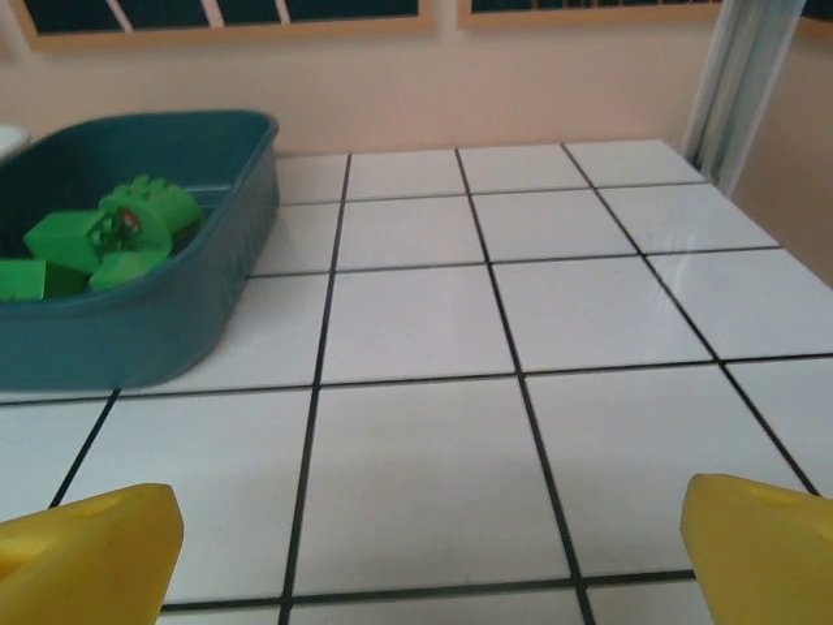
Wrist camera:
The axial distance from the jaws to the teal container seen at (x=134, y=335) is 12.9 centimeters.
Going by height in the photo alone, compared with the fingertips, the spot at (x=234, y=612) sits lower.
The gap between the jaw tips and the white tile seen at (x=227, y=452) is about 15.6 centimeters.
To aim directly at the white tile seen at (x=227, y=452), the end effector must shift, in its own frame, down.
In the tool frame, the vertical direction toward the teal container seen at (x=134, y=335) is down.
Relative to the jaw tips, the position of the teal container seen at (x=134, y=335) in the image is higher.
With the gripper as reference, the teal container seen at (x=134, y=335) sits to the left.
